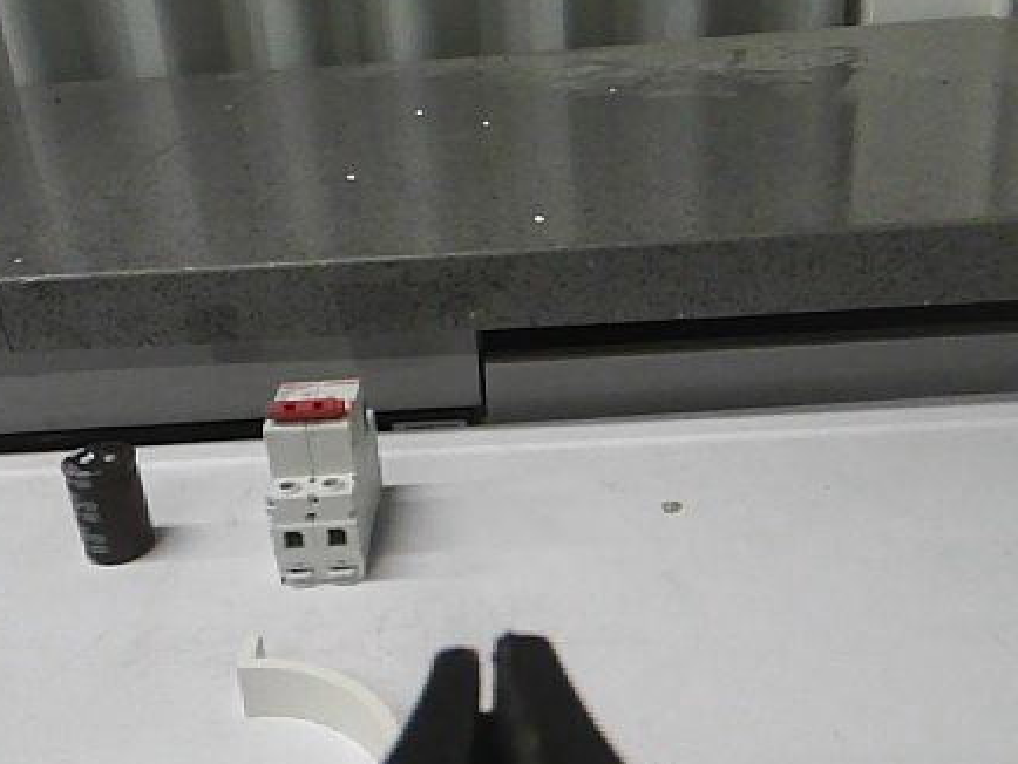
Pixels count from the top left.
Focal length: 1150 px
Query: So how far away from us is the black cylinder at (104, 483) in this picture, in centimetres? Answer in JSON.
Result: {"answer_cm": 48.6}
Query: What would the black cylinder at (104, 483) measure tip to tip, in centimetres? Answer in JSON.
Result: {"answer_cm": 5.3}
